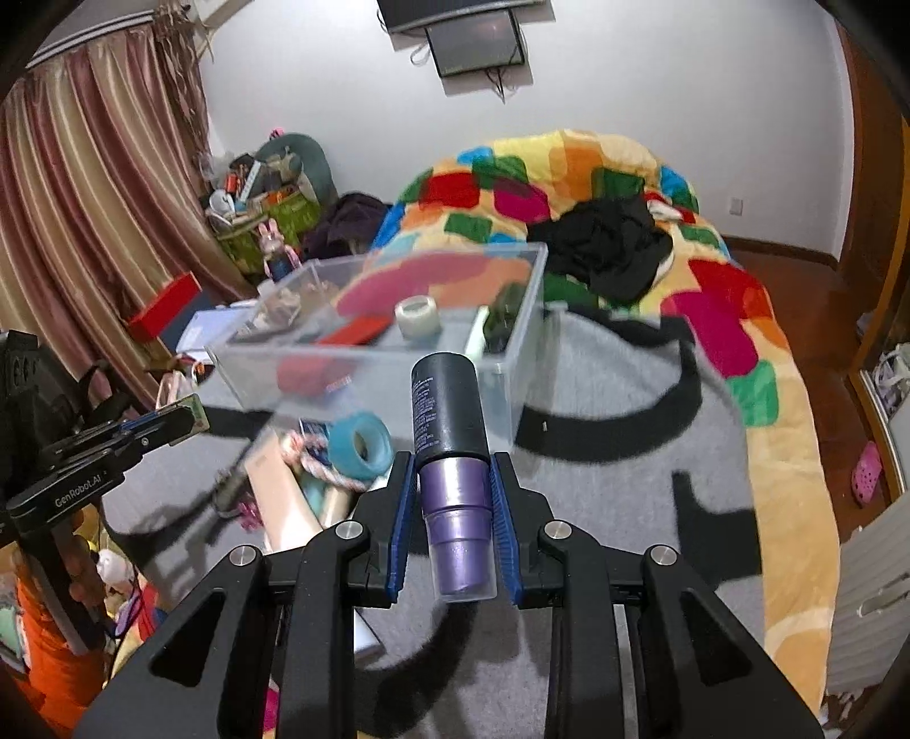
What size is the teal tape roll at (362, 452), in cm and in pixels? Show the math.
True size: about 3.8 cm
Edge pixels: (347, 417), (371, 480)
Size in pixels = sqrt((371 - 347)^2 + (480 - 417)^2) = 67 px
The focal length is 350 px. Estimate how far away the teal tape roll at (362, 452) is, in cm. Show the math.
Distance from the camera = focal length * true size / size in pixels = 350 * 3.8 / 67 = 19.9 cm
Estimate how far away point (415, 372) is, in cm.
13.7
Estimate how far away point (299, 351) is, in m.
0.206
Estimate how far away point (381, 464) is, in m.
0.197
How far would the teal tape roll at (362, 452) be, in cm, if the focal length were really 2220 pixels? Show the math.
Distance from the camera = focal length * true size / size in pixels = 2220 * 3.8 / 67 = 125.9 cm
